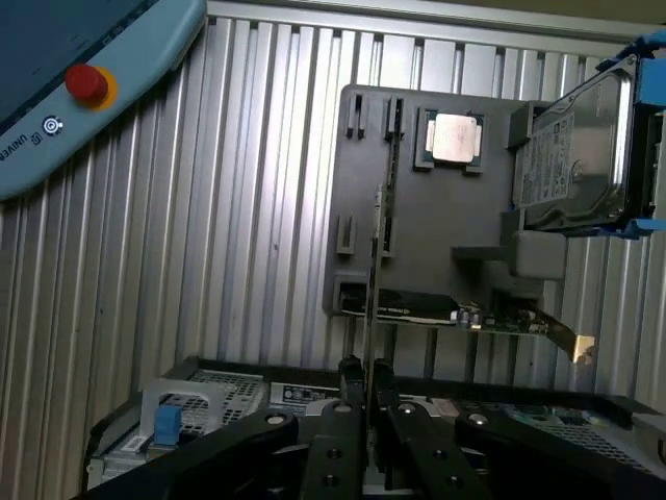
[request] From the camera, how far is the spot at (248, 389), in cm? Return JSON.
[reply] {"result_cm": 35.2}
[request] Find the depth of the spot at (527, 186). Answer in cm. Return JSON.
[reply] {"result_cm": 34.8}
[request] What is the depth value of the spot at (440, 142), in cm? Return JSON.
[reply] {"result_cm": 36.9}
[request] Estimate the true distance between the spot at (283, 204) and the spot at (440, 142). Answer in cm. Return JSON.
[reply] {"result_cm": 15.5}
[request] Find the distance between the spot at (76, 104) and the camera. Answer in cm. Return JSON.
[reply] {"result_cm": 34.7}
